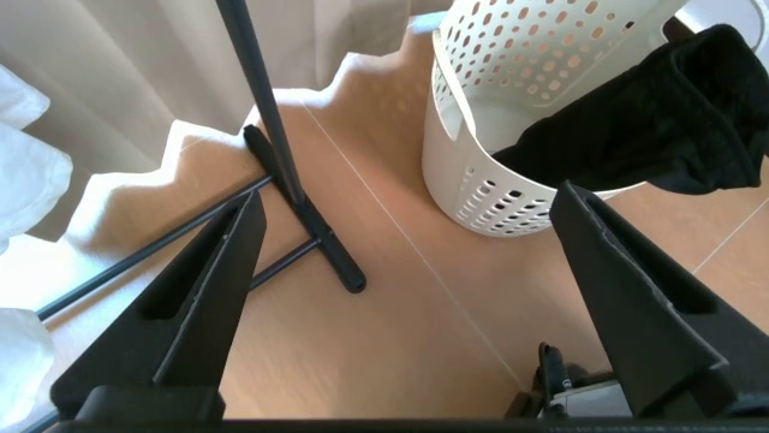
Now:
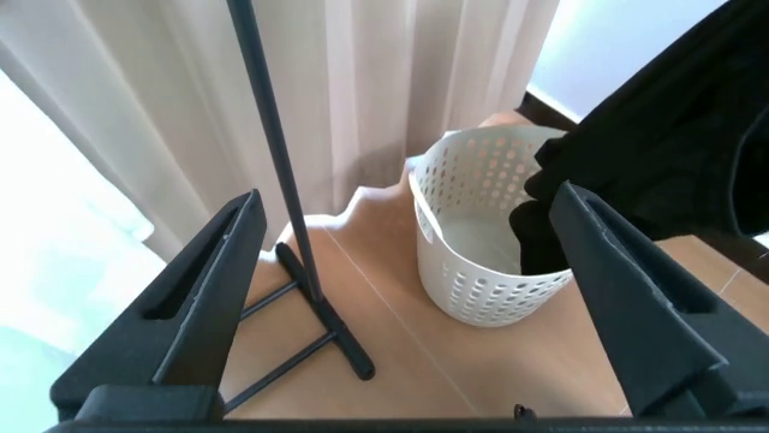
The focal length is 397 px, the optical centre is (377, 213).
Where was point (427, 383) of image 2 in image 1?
[425, 297]
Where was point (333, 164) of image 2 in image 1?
[316, 19]
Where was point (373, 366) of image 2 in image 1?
[364, 278]
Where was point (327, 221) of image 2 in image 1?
[308, 97]
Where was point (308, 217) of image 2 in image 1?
[282, 93]
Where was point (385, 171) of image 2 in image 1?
[384, 33]
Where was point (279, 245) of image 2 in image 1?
[247, 129]
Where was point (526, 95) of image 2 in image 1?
out of view
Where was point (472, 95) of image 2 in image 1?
out of view
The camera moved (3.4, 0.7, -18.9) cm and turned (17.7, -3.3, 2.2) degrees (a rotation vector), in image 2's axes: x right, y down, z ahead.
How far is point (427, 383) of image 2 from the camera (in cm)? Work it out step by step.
In image 1: (425, 297)
Lens distortion: small
Corrected for the turn = (425, 297) rotated by (-17.7, 3.3, -2.2) degrees = (462, 438)
Shift in y = 438 - 383 = 55 px
Pixels from centre = 438 - 213 = 225 px
Depth = (focal length * move down - pixels from centre * move ahead) / shift = (397 * 0.7 - 225 * (-18.9)) / 55 = (277.9 - (-4252.5)) / 55 = 4530.4 / 55 = 82.4 cm
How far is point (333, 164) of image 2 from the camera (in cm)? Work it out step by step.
In image 1: (316, 19)
Lens distortion: small
Corrected for the turn = (316, 19) rotated by (-17.7, 3.3, -2.2) degrees = (339, 157)
Shift in y = 157 - 164 = -7 px, too small to triangulate
Depth ≈ 92.5 cm
